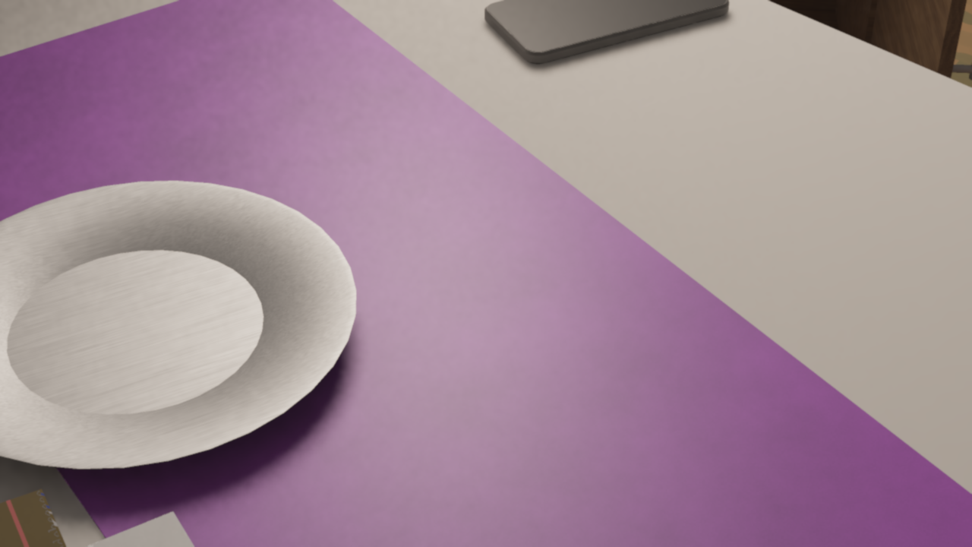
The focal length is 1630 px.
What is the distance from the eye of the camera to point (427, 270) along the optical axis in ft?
2.684

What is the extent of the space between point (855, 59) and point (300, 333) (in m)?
0.409

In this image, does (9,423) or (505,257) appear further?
(505,257)

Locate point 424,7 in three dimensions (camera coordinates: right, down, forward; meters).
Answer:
(-0.039, -0.168, 1.031)

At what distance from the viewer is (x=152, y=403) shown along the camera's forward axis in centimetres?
73.6

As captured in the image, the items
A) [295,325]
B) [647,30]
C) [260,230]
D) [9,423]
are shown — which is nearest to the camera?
[9,423]

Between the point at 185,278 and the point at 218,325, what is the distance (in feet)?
0.137

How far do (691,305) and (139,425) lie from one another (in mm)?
270

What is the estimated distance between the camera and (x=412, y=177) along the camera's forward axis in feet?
2.894

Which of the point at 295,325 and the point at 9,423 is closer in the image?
the point at 9,423

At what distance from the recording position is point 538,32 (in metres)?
0.990

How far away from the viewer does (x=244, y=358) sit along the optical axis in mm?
760

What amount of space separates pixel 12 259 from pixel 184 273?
8.5cm

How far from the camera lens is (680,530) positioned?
68.1 cm

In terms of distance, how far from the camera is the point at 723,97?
94.7 centimetres

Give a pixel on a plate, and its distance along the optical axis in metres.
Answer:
(160, 321), 0.781 metres

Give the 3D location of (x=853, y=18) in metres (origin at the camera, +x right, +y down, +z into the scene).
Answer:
(0.460, -0.319, 2.042)

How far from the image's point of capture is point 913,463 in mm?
712
